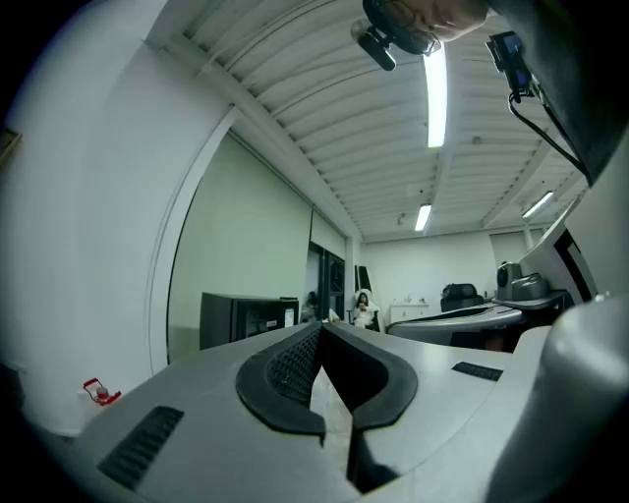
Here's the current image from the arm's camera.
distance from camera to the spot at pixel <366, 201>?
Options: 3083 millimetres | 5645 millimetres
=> 3083 millimetres
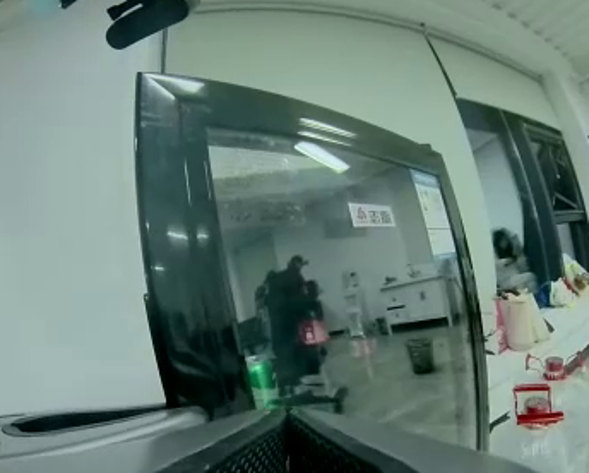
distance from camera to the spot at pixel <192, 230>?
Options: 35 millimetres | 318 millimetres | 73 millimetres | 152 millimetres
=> 152 millimetres
